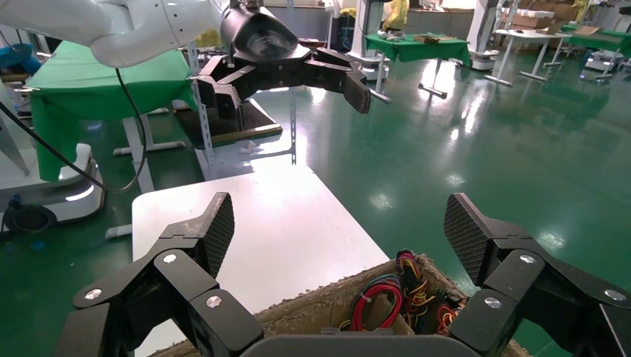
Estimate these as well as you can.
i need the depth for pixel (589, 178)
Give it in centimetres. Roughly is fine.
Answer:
236 centimetres.
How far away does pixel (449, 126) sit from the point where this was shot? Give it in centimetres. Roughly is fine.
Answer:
311 centimetres.
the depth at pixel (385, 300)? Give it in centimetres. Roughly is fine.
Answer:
41 centimetres.
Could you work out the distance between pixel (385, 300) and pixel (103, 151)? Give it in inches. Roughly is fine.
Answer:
108 inches.
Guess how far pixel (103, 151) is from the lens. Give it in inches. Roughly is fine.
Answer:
98 inches.
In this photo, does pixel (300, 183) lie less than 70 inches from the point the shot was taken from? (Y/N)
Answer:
Y.
